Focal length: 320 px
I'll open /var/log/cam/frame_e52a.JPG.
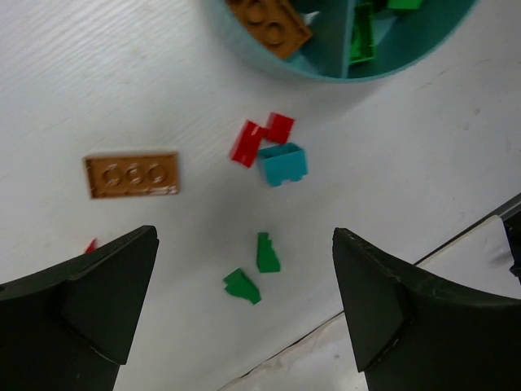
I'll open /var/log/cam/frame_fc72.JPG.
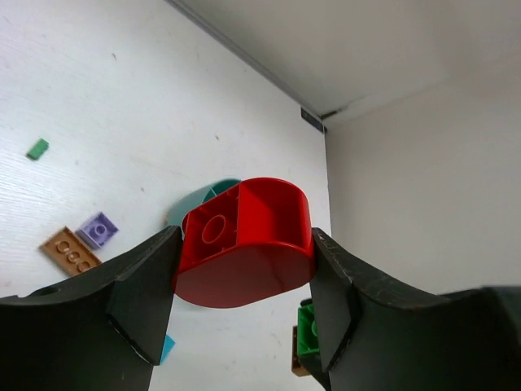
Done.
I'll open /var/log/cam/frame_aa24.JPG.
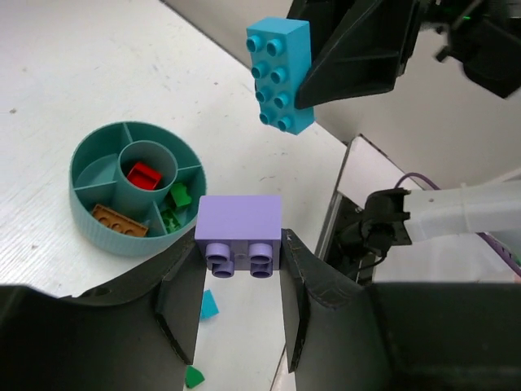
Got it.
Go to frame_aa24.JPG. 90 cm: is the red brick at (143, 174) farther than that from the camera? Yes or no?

No

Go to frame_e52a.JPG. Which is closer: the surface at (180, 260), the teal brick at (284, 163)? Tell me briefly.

Closer: the teal brick at (284, 163)

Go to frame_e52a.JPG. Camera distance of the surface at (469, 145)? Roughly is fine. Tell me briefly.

It's 29 cm away.

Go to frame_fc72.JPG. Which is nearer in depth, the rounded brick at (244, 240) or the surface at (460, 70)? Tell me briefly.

The nearer one is the rounded brick at (244, 240).

